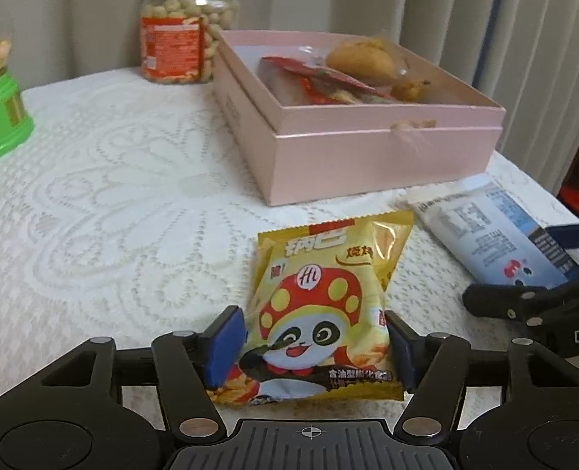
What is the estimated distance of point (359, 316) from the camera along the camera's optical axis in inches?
4.80

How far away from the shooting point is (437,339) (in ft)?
0.311

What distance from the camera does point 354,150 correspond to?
0.773 ft

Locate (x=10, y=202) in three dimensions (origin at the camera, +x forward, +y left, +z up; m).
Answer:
(0.223, 0.208, 0.022)

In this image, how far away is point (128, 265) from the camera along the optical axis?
7.72 inches

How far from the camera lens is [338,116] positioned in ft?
0.713

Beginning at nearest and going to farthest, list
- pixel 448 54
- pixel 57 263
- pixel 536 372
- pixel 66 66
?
pixel 536 372
pixel 57 263
pixel 66 66
pixel 448 54

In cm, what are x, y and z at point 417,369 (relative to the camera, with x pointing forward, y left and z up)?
(9.6, -3.5, -3.8)

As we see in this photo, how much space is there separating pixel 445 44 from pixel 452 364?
2.103ft

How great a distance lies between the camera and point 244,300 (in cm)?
18.9

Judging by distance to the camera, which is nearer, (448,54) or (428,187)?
(428,187)

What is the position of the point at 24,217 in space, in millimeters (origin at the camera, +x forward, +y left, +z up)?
(213, 183, 10)

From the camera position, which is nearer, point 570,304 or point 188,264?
point 570,304

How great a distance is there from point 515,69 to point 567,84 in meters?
0.350

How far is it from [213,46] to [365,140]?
24.9 cm

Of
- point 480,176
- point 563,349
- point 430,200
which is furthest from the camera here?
point 480,176

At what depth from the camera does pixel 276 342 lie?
13.1 cm

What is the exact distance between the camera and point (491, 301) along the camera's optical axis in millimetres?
175

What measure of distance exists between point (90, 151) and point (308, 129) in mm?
189

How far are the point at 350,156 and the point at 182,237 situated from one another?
11.6cm

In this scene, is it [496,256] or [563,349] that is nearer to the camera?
[563,349]

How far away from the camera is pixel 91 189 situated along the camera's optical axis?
242mm

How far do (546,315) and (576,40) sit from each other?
1.043m
